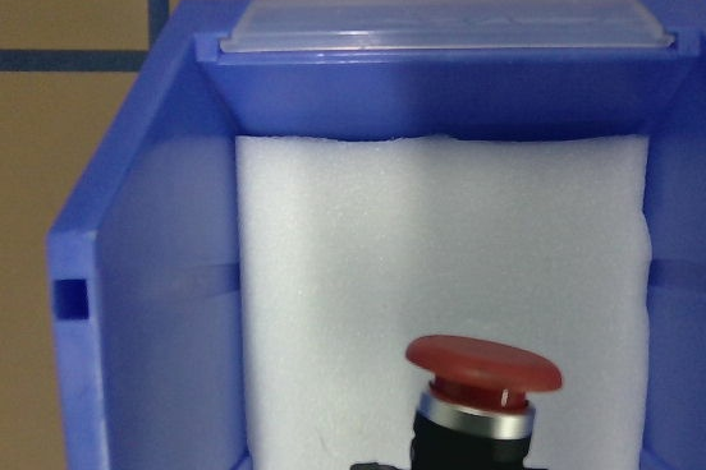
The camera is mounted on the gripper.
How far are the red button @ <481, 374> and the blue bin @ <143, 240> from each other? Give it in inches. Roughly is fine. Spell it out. Four inches.
